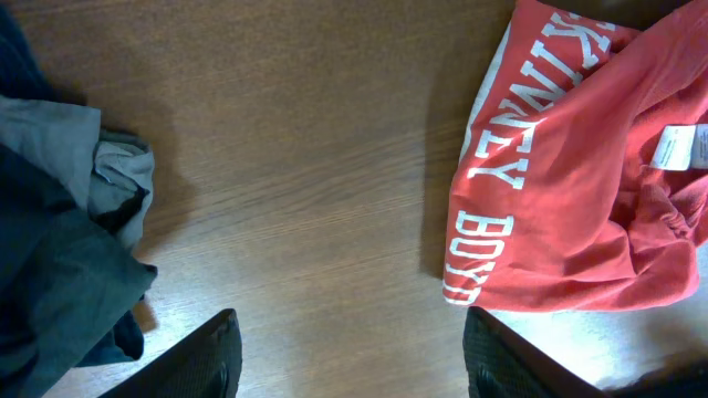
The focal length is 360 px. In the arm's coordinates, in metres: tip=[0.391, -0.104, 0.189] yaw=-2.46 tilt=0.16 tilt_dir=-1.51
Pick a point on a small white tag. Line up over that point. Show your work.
Small white tag: pixel (672, 155)
Spot straight below the gripper: (330, 161)
Error right in the picture ≈ 0.250 m
Error up in the picture ≈ 0.011 m
Picture right, in the arm's axes = (cos(yaw), sin(yaw)) = (cos(-2.46), sin(-2.46)) = (-0.777, -0.630)
Picture up, in the arm's axes = (-sin(yaw), cos(yaw)) = (0.630, -0.777)
Move = error right × picture right + error up × picture up = 0.250 × (-0.777, -0.630) + 0.011 × (0.630, -0.777) = (-0.187, -0.166) m
Goal = tip + move = (0.391, -0.104) + (-0.187, -0.166) = (0.204, -0.270) m
Distance to move = √((-0.187)² + (-0.166)²) = 0.250 m
Lined up before the move (within 0.02 m)? 0.250 ≥ 0.02, so no
